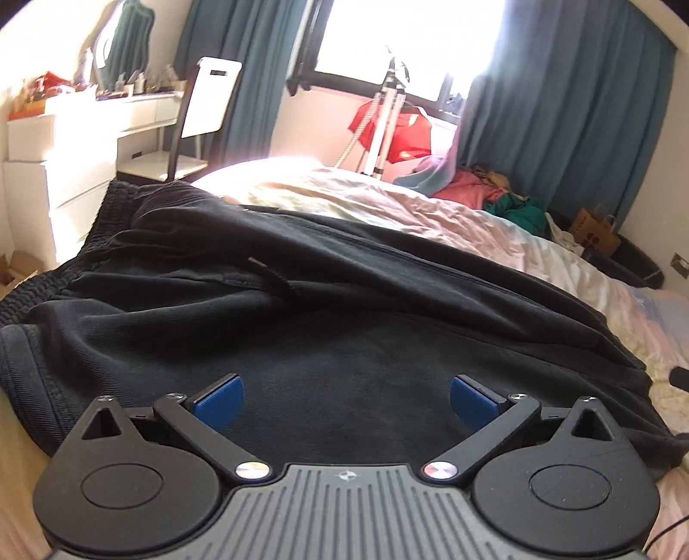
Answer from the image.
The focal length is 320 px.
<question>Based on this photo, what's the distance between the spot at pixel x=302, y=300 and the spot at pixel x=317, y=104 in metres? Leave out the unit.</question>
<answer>1.76</answer>
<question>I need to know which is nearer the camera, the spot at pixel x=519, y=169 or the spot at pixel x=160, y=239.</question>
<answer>spot at pixel x=160, y=239</answer>
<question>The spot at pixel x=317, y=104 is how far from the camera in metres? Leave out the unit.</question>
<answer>1.64</answer>
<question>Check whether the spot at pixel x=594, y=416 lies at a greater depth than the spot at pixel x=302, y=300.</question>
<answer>no</answer>
